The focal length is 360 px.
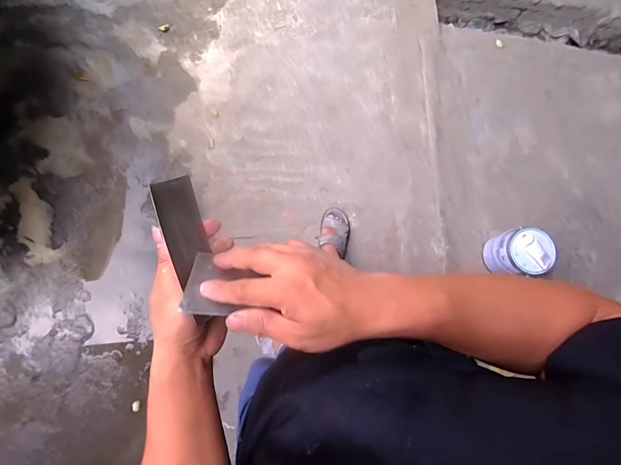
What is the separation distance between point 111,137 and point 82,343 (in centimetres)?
85.0

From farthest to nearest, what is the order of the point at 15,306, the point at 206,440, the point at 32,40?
the point at 32,40 > the point at 15,306 > the point at 206,440

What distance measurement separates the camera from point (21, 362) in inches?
50.76

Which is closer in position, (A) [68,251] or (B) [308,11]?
(A) [68,251]

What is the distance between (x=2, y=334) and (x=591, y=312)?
1757 millimetres

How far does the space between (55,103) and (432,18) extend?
68.41 inches

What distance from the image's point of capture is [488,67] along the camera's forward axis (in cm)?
169.9

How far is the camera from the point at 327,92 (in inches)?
61.52

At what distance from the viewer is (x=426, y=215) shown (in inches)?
57.64

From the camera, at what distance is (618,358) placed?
0.288 metres

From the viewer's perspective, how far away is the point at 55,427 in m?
1.254

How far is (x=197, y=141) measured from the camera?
151.8 cm

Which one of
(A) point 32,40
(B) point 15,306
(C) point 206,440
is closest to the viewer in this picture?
(C) point 206,440

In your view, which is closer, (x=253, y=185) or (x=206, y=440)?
(x=206, y=440)

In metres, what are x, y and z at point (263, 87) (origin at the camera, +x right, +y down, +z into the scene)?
(-0.208, -0.637, 1.556)

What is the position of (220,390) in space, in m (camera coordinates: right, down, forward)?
(-0.331, 0.577, 1.284)

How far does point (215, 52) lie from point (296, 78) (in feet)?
1.408

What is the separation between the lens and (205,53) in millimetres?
1640

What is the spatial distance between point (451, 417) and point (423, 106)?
1.521 meters

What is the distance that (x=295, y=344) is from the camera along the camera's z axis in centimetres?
28.8

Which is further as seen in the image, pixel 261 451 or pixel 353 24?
pixel 353 24

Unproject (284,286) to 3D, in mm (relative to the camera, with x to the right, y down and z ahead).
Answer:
(-20, 42, 275)

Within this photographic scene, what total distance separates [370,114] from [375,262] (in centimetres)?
62.5
